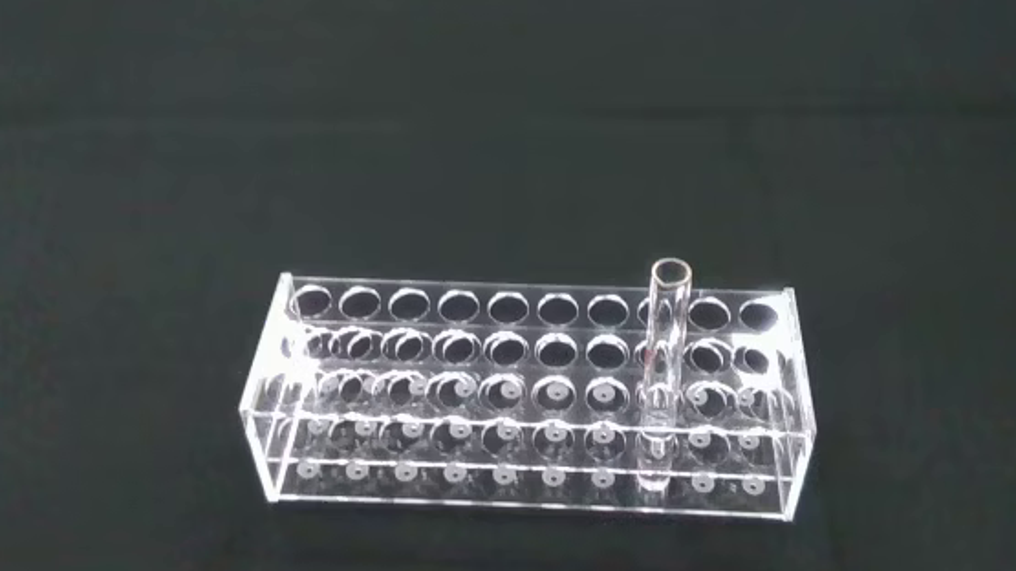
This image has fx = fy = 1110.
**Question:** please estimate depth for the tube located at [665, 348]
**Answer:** The z-distance from the camera to the tube located at [665, 348] is 47.4 cm.

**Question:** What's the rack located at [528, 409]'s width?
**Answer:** A gripper closing on the rack located at [528, 409] needs an opening of about 10.4 cm.

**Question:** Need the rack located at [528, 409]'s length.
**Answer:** End to end, the rack located at [528, 409] spans about 24.7 cm.

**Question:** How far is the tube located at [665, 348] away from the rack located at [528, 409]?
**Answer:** The actual distance between the tube located at [665, 348] and the rack located at [528, 409] is close to 7.4 cm.

